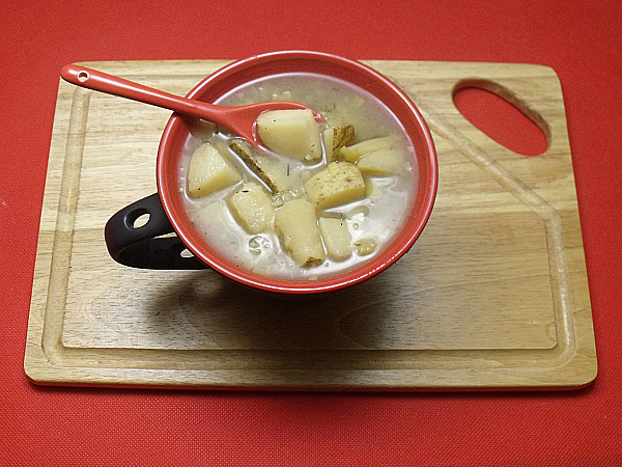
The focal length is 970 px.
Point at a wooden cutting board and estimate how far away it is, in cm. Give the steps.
Location: (340, 338)
Endpoints: (37, 268), (581, 259)
Size in pixels = √((581 − 37)² + (268 − 259)²) = 544 px
Real size ≈ 31.6 cm
Distance = focal length × real size ÷ size in pixels = 970 × 31.6 ÷ 544 = 56.3 cm
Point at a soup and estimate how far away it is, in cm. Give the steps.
Location: (304, 183)
Endpoints: (188, 214), (412, 156)
Size in pixels = √((412 − 188)² + (214 − 156)²) = 231 px
Real size ≈ 12.0 cm
Distance = focal length × real size ÷ size in pixels = 970 × 12.0 ÷ 231 = 50.4 cm
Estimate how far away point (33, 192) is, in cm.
60.9
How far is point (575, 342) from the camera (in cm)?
56.3
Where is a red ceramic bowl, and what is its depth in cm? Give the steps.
Location: (304, 65)
Endpoints: (159, 169), (434, 159)
Size in pixels = √((434 − 159)² + (169 − 159)²) = 275 px
Real size ≈ 14.2 cm
Distance = focal length × real size ÷ size in pixels = 970 × 14.2 ÷ 275 = 50.1 cm
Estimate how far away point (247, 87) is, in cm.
52.9
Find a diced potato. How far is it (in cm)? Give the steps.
Location: (300, 232)
Endpoints: (289, 201), (312, 265)
Size in pixels = √((312 − 289)² + (265 − 201)²) = 68 px
Real size ≈ 3.4 cm
Distance = focal length × real size ÷ size in pixels = 970 × 3.4 ÷ 68 = 48.5 cm
